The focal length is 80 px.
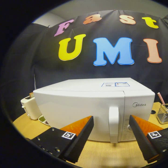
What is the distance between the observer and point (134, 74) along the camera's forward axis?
0.483 m

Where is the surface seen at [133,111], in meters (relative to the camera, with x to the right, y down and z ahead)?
(0.105, 0.073, 0.132)

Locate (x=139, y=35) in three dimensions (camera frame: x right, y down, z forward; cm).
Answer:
(41.8, -51.6, 40.3)

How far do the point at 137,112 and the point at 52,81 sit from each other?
0.827m

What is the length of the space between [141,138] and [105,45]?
676 mm

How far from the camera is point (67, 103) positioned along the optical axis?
0.186 metres

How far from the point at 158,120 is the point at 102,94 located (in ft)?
1.262

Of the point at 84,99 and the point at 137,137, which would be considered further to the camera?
the point at 84,99

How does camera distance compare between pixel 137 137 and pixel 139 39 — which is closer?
pixel 137 137

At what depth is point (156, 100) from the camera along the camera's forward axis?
1.323ft

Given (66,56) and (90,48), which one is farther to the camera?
(66,56)

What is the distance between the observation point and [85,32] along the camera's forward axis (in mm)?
602

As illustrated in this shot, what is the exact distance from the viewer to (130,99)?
0.128 meters

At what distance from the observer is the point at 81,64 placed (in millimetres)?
649

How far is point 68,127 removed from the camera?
0.337 feet

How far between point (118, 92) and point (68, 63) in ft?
2.090

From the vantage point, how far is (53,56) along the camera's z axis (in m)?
0.758
